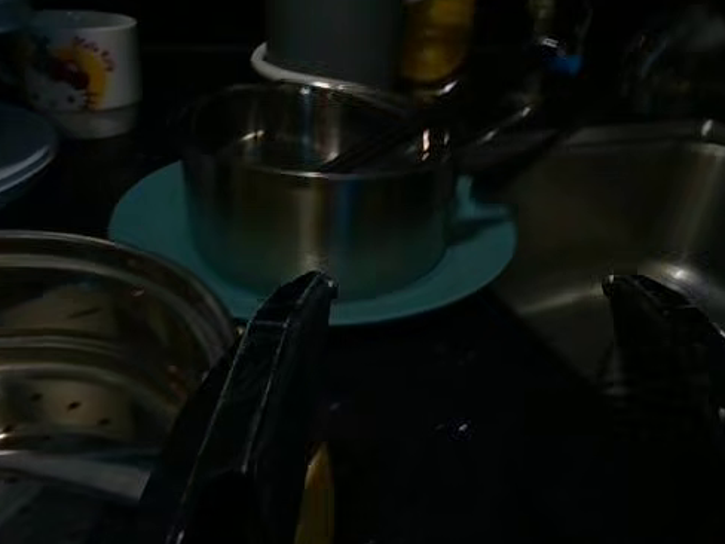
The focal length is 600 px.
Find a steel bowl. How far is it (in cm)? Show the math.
Pixel: (272, 219)
Opposite edges: (186, 181), (448, 200)
Apparent size = √((448 - 186)² + (200 - 181)²) = 263 px
Actual size ≈ 13.0 cm
Distance from the camera = focal length × actual size / apparent size = 600 × 13.0 / 263 = 29.7 cm
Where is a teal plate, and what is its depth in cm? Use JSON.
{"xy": [147, 220], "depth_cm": 31.2}
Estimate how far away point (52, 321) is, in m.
0.206
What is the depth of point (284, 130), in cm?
35.6
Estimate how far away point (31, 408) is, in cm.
19.6
